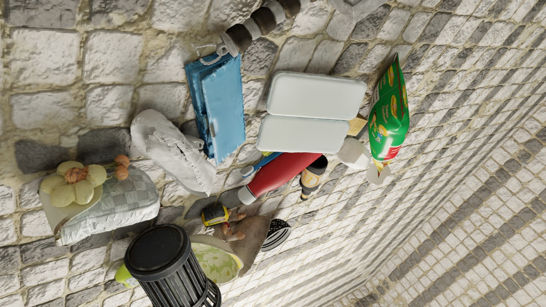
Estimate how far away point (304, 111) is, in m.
0.789
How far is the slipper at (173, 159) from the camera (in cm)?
69.6
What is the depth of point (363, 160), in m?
1.063
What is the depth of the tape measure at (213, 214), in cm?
96.4
